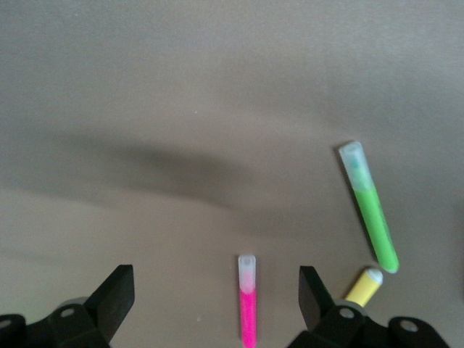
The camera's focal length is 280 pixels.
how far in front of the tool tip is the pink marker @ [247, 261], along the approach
8.5 centimetres

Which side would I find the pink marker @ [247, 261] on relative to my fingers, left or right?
right

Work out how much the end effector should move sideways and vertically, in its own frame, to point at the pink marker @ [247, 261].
right 2.2 centimetres, down 2.1 centimetres

